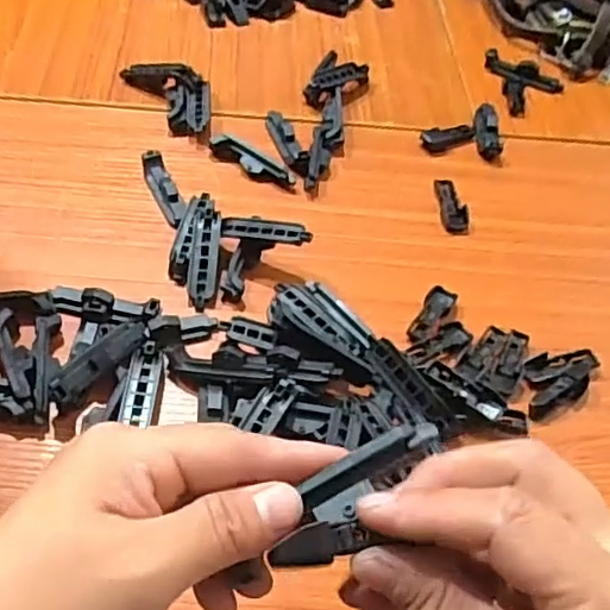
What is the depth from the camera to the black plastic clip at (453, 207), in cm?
52.1
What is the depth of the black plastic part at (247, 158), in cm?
53.1
